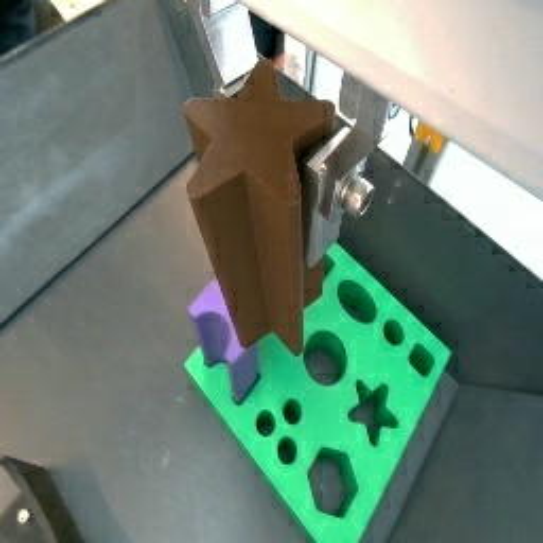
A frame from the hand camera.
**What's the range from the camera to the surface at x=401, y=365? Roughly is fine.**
roughly 40 centimeters

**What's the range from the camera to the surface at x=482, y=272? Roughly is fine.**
roughly 36 centimeters

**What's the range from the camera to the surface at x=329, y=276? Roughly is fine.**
roughly 44 centimeters

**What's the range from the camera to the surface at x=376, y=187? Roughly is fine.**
roughly 42 centimeters

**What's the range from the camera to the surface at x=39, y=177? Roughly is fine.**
roughly 47 centimeters

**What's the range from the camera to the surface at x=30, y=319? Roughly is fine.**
roughly 46 centimeters

